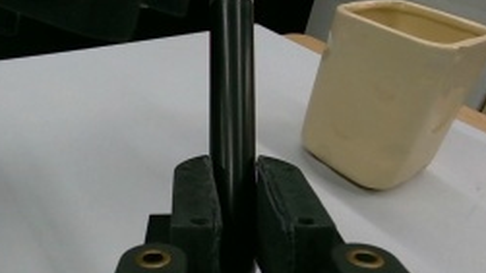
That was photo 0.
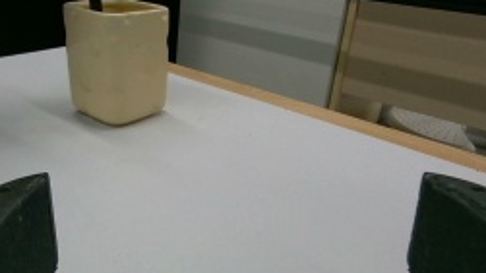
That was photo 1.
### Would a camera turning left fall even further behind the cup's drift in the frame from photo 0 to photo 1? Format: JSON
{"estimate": "no"}

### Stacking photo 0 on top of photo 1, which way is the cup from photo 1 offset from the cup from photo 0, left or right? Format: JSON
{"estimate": "left"}

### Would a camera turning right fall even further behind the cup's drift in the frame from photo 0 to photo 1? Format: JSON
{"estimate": "yes"}

